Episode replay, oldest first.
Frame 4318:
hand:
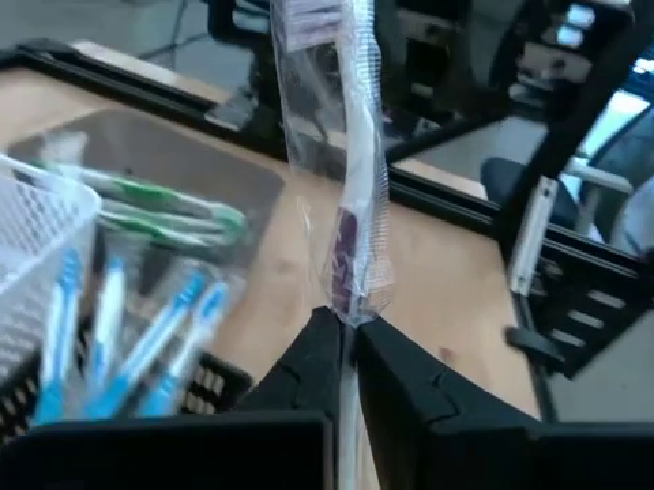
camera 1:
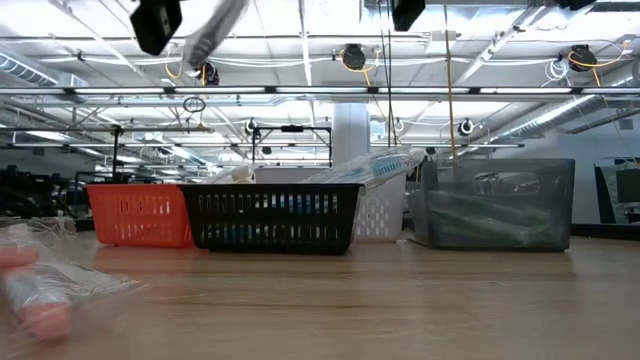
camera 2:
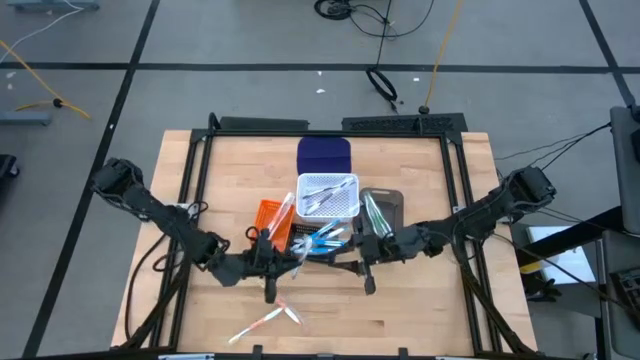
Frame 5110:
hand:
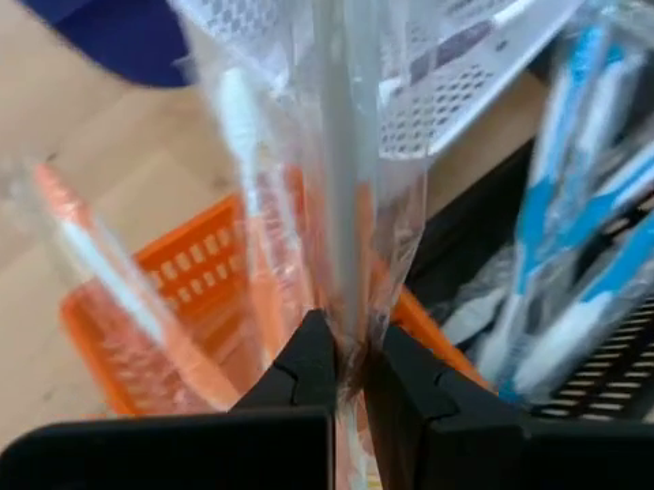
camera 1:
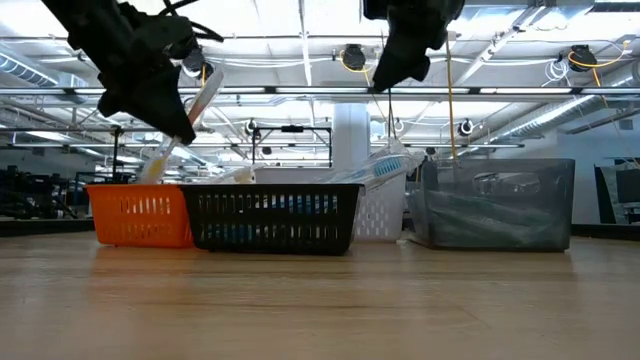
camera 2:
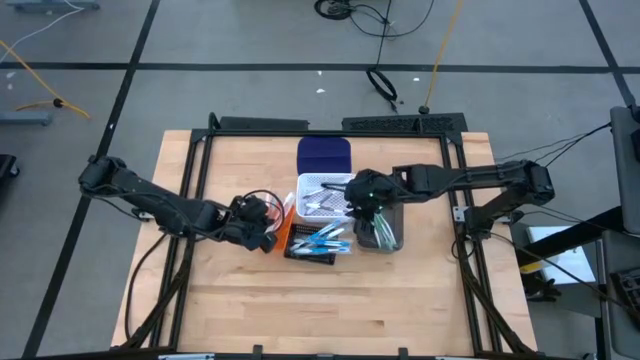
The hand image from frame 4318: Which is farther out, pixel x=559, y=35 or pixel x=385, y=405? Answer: Pixel x=559, y=35.
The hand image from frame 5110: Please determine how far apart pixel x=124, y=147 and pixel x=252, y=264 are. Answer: ~0.145 m.
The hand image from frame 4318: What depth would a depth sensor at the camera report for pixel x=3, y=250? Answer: ~0.336 m.
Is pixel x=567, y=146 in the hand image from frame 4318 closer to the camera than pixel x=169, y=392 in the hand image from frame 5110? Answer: No.
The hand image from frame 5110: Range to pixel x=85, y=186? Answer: ~0.239 m.
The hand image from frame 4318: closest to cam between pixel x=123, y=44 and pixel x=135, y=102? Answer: Pixel x=135, y=102.
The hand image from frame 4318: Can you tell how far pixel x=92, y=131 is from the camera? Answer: ~0.404 m.
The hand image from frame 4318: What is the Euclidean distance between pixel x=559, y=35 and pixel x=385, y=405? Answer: ~0.198 m.
